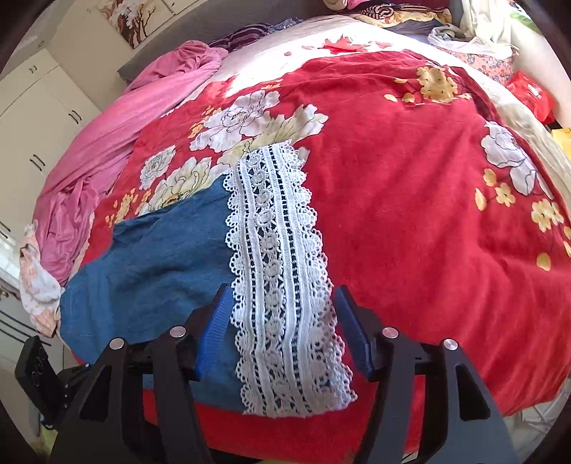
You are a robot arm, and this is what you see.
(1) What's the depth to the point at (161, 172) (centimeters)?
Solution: 33.9
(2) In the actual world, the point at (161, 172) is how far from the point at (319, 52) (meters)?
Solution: 0.442
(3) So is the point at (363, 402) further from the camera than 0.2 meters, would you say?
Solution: no
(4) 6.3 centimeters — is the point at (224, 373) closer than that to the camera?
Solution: no
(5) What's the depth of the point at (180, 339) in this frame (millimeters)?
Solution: 68
